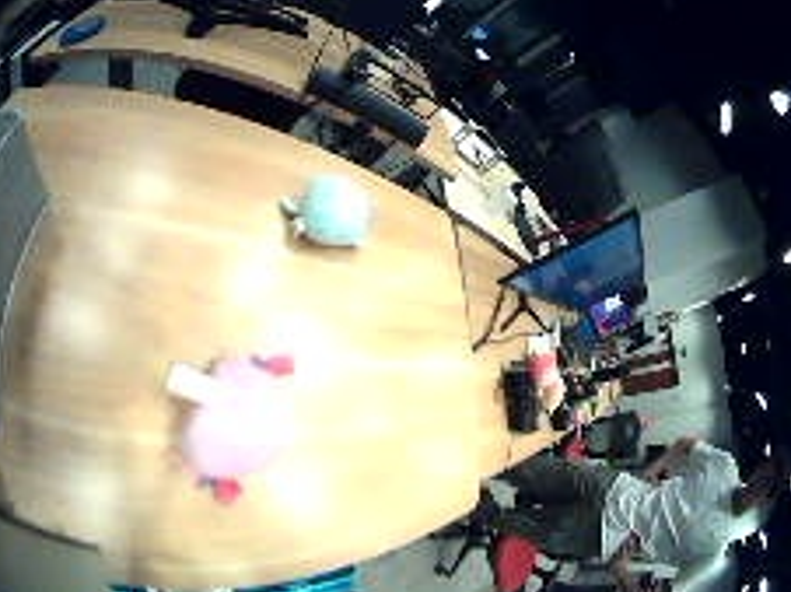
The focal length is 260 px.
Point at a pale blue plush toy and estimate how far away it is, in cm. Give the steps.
Pixel: (334, 215)
Opposite edges: (327, 176), (327, 243)
Size in pixels = 243 - 176 = 67 px
Real size: about 10.1 cm
Distance = focal length * real size / size in pixels = 260 * 10.1 / 67 = 39.2 cm
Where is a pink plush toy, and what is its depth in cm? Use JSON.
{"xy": [239, 429], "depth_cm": 22.8}
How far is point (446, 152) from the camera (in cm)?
68.7
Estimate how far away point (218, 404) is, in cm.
22.2
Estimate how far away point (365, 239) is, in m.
0.497
